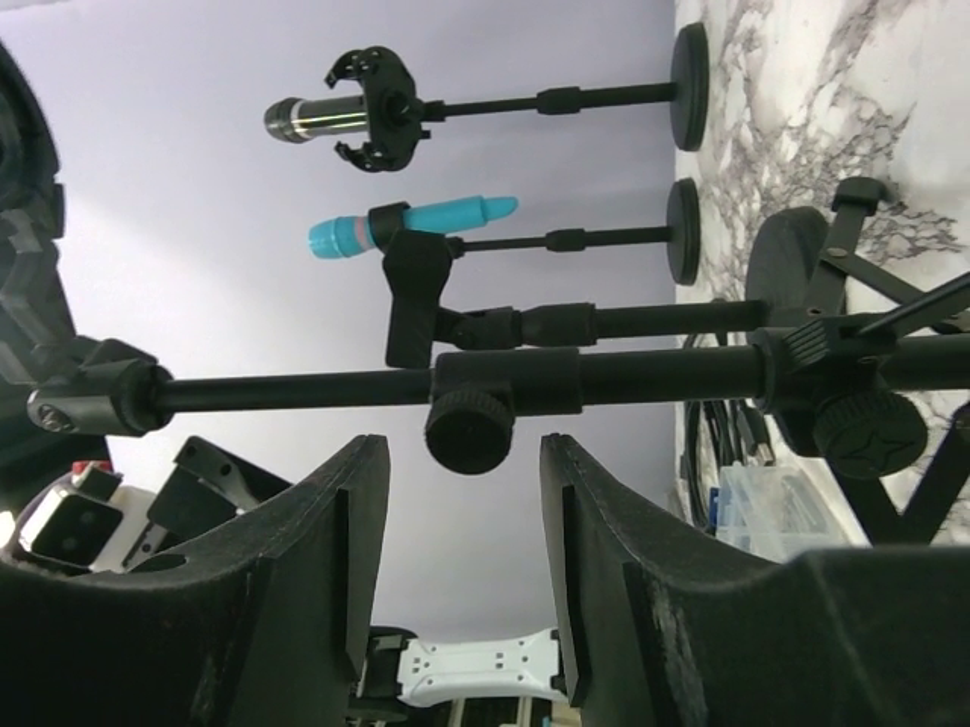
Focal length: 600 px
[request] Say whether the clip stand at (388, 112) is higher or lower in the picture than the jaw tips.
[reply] higher
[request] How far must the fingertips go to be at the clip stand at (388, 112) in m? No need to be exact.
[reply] 0.44
